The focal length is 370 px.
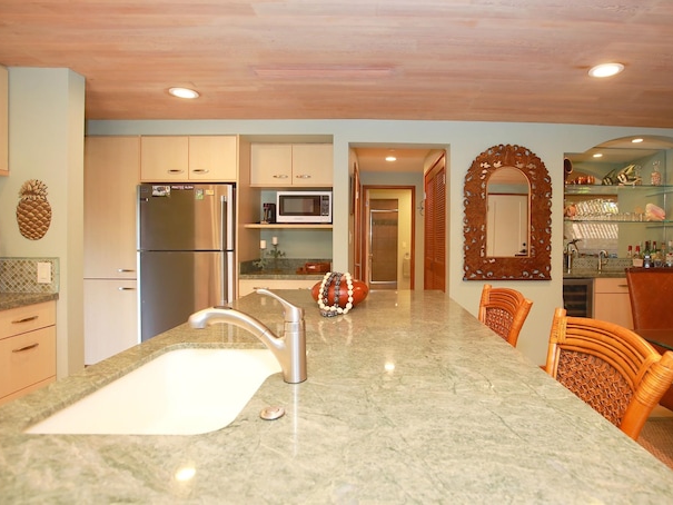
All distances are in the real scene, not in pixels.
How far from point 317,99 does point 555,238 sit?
2.35 metres

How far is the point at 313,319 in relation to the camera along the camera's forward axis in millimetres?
1462

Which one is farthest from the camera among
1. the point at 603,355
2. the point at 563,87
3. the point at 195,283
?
the point at 195,283

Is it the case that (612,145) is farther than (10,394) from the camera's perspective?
Yes

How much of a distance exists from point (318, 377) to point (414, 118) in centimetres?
274

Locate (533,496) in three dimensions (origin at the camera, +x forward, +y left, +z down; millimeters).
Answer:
(443, -237, 294)

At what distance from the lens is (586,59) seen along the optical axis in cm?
204

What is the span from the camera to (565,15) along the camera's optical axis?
166 centimetres

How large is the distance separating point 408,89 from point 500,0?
951mm

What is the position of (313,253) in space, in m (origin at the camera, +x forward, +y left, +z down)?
(3.95, 0.25, 0.01)

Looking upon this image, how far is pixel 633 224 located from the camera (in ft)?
13.5

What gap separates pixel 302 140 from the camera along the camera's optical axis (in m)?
3.41

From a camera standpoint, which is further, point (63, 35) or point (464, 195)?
point (464, 195)

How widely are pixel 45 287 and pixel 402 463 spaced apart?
102 inches

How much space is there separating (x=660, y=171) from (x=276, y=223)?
423cm

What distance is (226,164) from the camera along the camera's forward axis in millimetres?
3238

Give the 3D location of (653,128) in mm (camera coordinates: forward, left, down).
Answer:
(3212, -2777, -1086)

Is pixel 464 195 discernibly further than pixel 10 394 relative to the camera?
Yes

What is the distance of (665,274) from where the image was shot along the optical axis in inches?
95.4

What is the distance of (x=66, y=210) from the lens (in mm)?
2320

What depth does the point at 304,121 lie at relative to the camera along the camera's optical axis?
10.5ft

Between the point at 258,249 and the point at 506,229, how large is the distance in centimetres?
239

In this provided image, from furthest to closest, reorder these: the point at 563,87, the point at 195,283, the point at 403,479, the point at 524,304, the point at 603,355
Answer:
the point at 195,283 > the point at 563,87 > the point at 524,304 > the point at 603,355 > the point at 403,479
